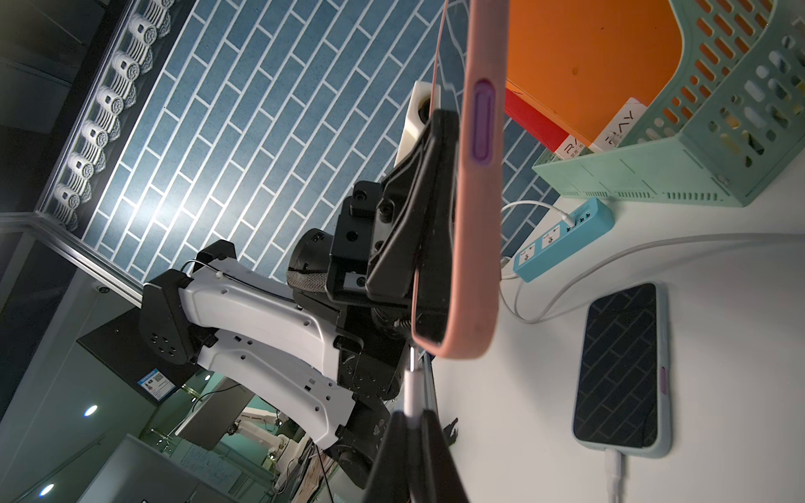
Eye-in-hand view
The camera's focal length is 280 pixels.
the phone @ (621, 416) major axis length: 14.4 cm.
